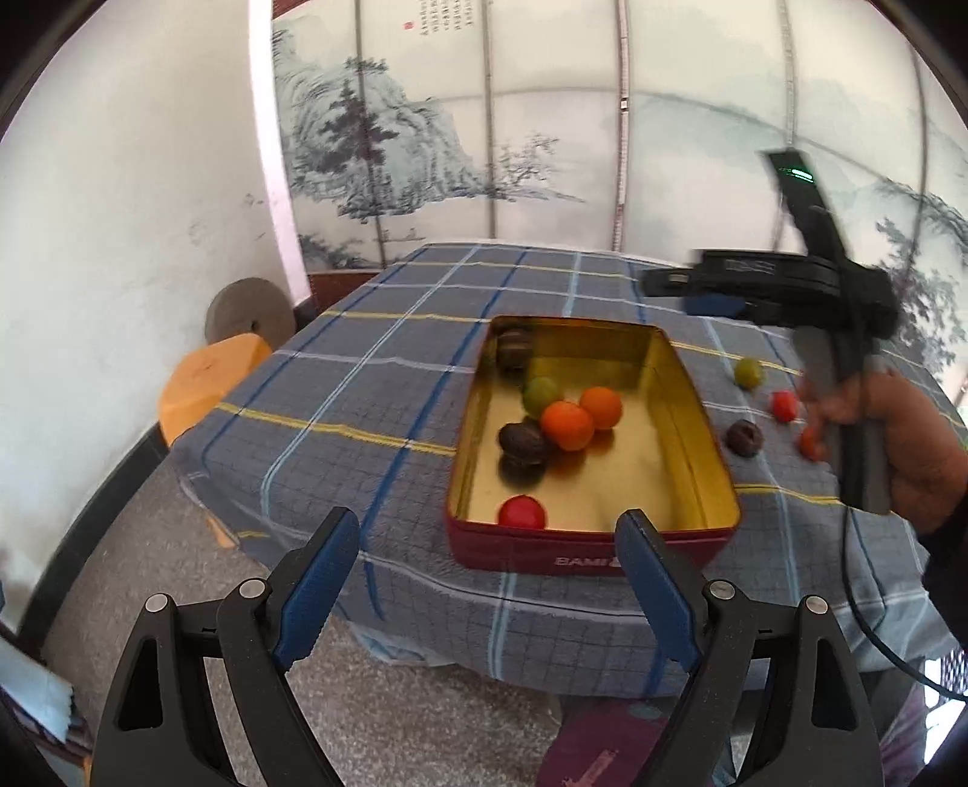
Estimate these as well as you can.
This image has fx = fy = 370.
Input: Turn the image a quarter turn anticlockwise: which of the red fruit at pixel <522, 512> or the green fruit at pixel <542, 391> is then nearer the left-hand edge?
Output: The green fruit.
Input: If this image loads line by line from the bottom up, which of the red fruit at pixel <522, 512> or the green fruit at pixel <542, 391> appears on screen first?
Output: The red fruit.
